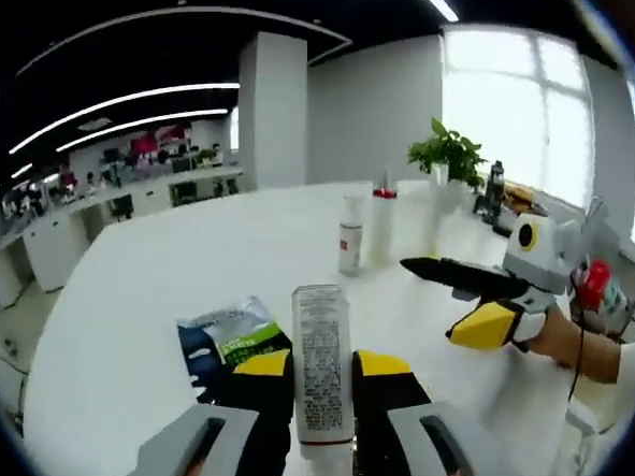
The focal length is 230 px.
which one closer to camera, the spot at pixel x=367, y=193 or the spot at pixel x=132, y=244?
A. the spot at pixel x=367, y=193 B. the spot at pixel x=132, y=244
B
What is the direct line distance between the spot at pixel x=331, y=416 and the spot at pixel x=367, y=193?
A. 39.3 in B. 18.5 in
A
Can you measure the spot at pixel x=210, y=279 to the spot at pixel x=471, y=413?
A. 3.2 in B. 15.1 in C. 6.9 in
B
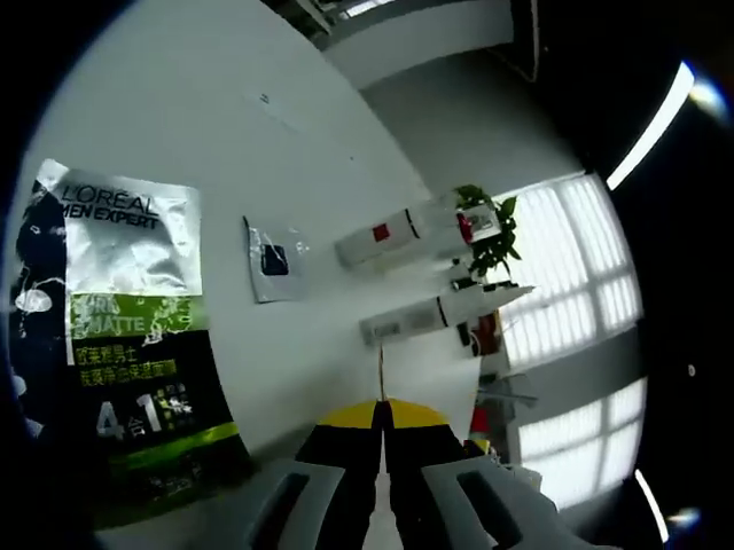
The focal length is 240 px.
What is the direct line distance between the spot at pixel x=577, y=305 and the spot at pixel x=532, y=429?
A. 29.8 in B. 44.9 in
B
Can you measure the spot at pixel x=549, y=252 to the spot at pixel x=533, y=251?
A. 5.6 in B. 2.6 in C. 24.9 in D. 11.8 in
A
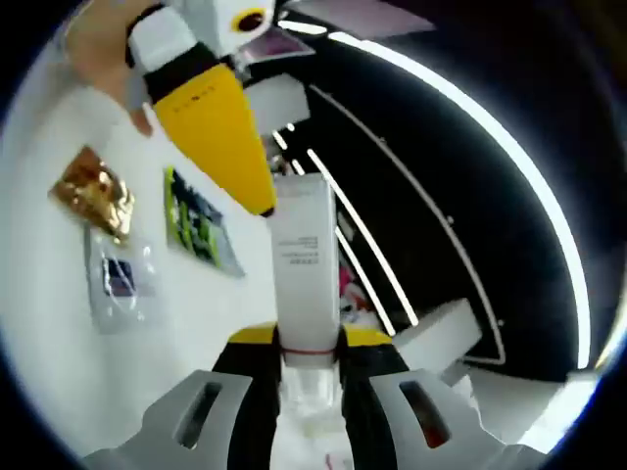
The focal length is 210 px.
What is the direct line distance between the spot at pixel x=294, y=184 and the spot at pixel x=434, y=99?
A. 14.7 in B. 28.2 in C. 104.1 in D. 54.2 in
C
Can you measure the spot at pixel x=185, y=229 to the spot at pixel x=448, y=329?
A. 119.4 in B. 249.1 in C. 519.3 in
A
